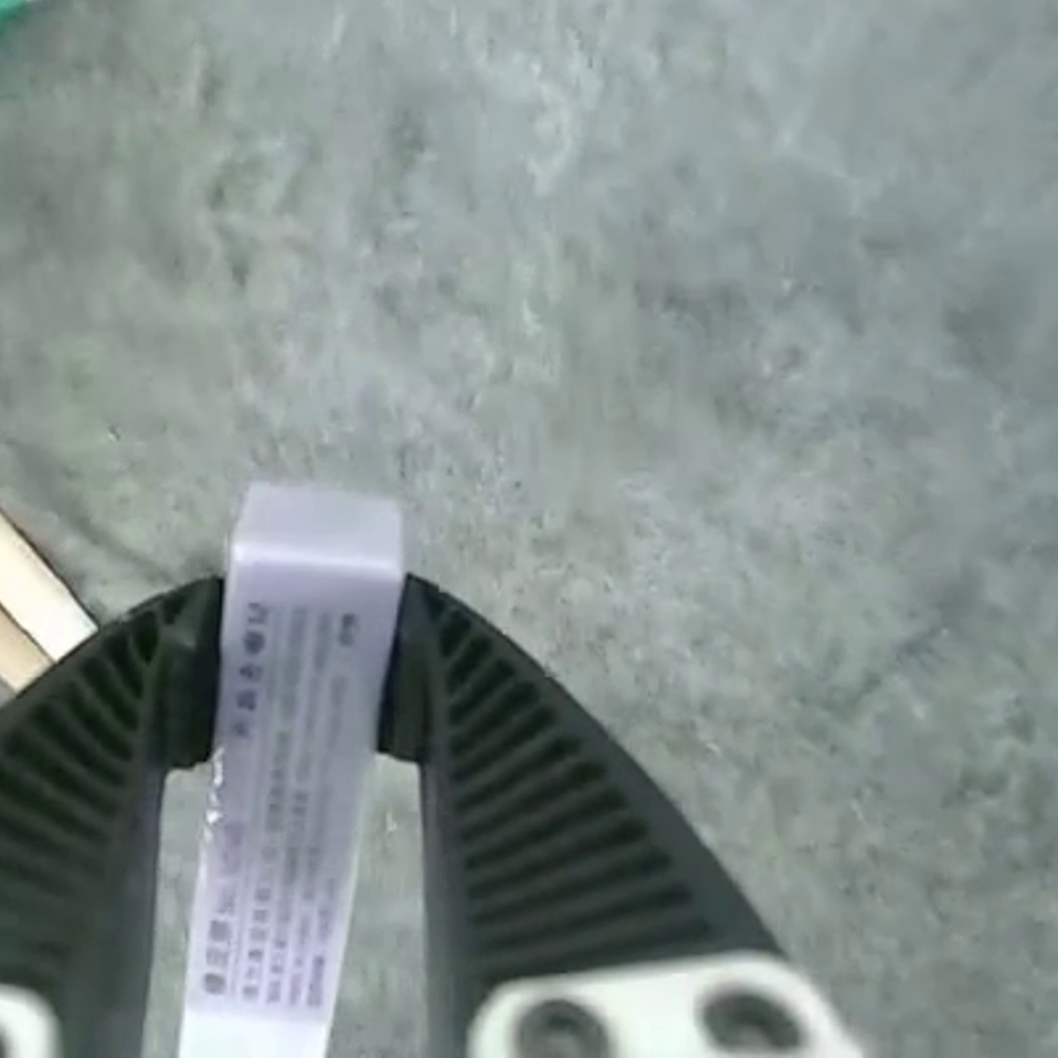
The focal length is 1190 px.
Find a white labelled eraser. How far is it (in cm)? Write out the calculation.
Position in the image: (284, 821)
Opposite edges: (212, 767), (365, 784)
Apparent span = sqrt((365 - 212)**2 + (784 - 767)**2) = 154 px
Real span ~ 1.6 cm
Distance from the camera = focal length * real span / apparent span = 1190 * 1.6 / 154 = 12.4 cm
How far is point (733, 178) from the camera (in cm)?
25.0
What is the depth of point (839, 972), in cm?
25.4
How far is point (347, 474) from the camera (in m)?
0.26
